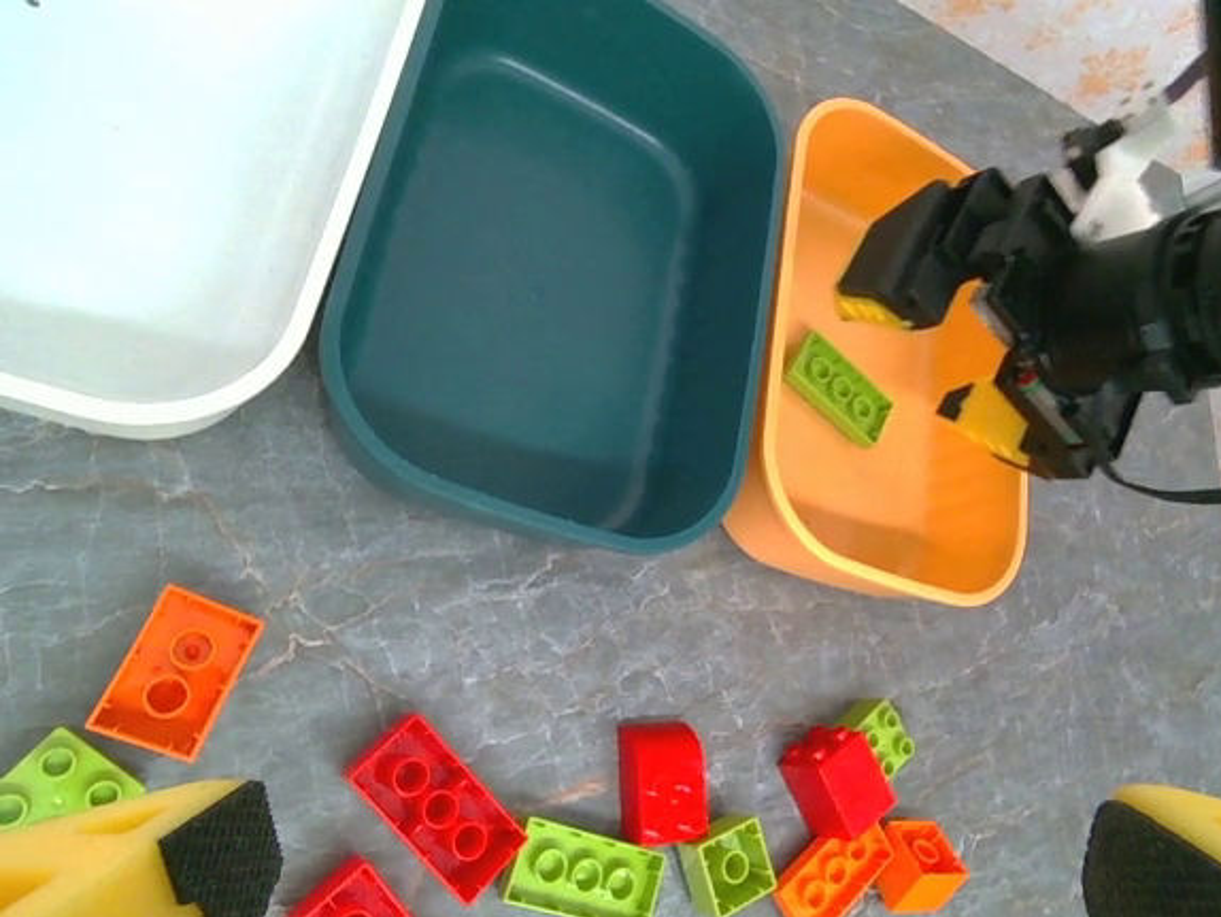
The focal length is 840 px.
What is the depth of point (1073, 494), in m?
0.56
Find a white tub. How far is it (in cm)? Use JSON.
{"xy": [186, 139], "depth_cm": 31.3}
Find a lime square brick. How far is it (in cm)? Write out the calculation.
Location: (730, 873)
Opposite edges: (713, 823), (741, 908)
Size in the image = √((741 - 713)² + (908 - 823)²) = 89 px
Actual size ≈ 3.6 cm
Depth = focal length × actual size / size in the image = 840 × 3.6 / 89 = 34.0 cm
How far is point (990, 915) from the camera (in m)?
0.45
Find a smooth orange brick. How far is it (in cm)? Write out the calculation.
Location: (166, 692)
Opposite edges: (129, 652), (223, 701)
Size in the image = √((223 - 129)² + (701 - 652)²) = 106 px
Actual size ≈ 3.2 cm
Depth = focal length × actual size / size in the image = 840 × 3.2 / 106 = 25.4 cm
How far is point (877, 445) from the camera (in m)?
0.46
